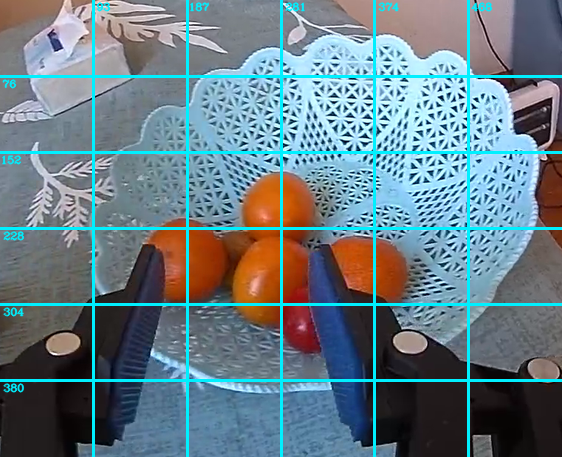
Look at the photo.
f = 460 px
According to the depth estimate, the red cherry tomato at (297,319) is 18.4 centimetres from the camera.
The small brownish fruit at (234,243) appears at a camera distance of 22.6 centimetres.
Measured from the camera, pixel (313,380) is 15.2 centimetres away.
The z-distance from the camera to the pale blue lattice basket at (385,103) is 26.6 centimetres.
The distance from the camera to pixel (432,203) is 23.4 centimetres.
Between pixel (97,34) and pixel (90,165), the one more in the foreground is pixel (90,165).
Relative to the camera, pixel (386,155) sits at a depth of 26.5 centimetres.
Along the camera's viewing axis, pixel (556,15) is 111.4 centimetres out.
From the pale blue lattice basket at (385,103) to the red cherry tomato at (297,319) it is 15.0 centimetres.
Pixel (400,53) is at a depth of 24.9 centimetres.
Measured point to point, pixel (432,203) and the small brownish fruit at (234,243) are 10.5 centimetres apart.
